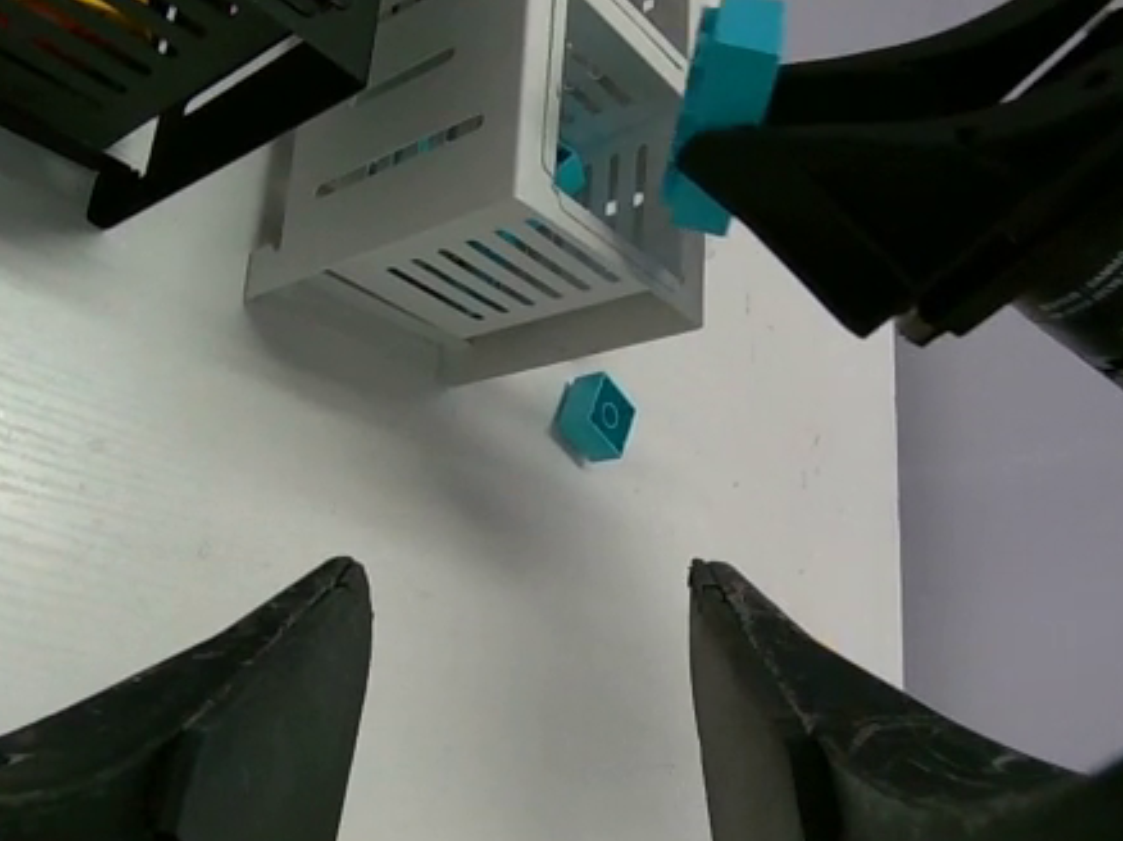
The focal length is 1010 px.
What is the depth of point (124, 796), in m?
0.068
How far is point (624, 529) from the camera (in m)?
0.538
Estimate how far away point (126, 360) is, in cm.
32.7
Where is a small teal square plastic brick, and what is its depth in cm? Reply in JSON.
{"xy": [596, 414], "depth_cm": 50.6}
